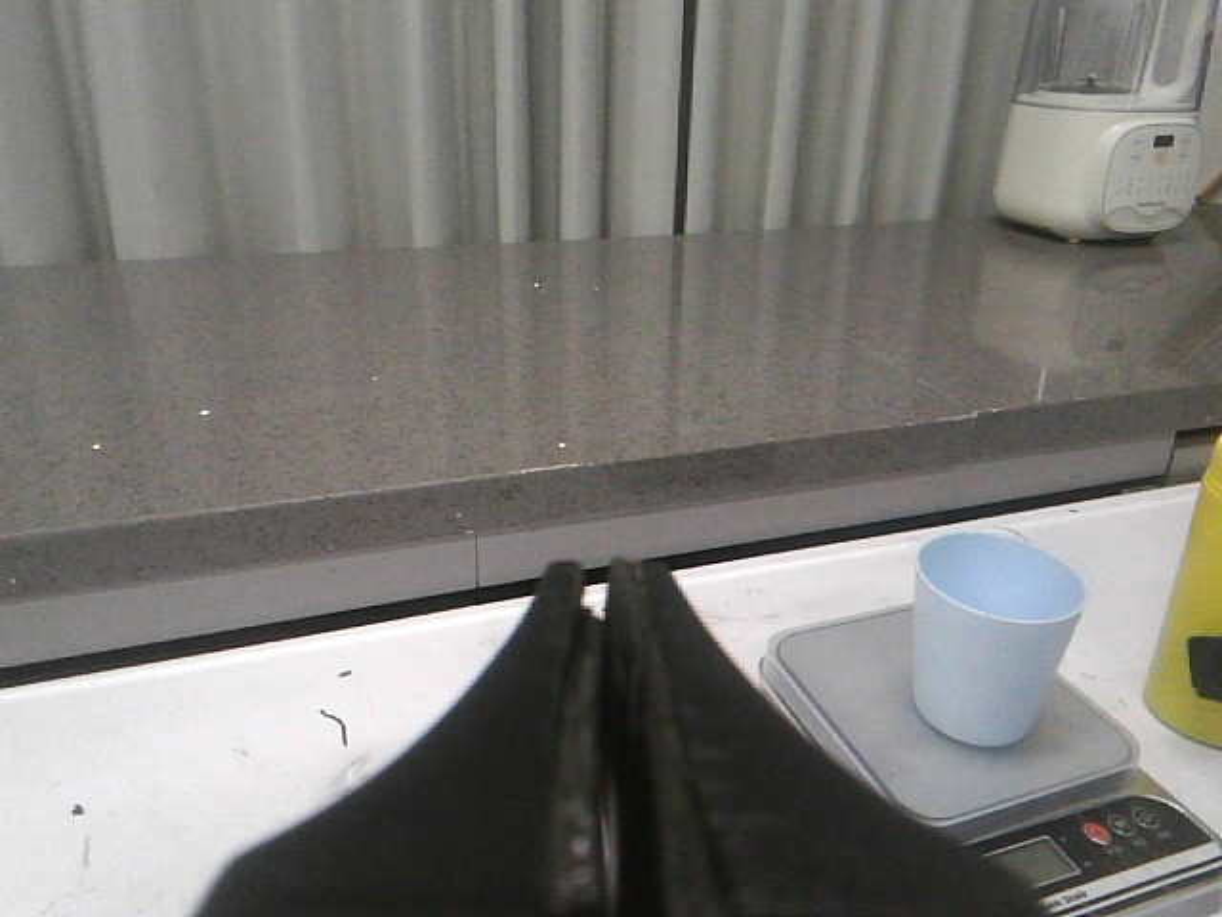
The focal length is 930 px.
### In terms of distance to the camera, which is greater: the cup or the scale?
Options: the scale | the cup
the scale

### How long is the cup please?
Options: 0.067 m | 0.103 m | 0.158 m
0.103 m

